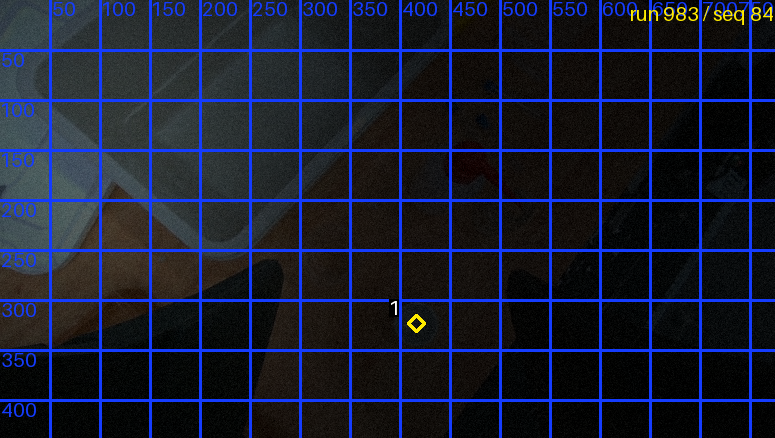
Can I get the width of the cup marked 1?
~1.8 in
